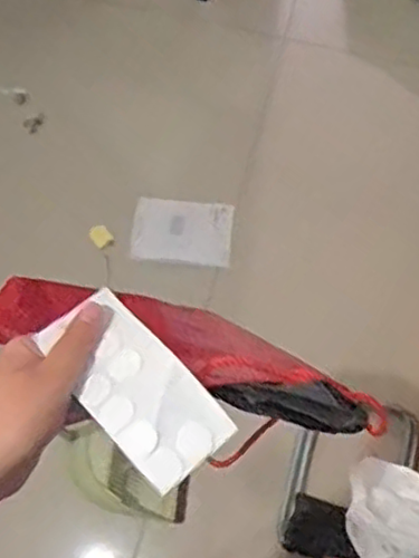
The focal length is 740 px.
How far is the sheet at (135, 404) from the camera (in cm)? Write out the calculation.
Edges: (67, 313), (201, 464)
Real size ≈ 11.7 cm
Size in pixels = sqrt((201 - 67)^2 + (464 - 313)^2) = 202 px
Distance from the camera = focal length * real size / size in pixels = 740 * 11.7 / 202 = 42.9 cm
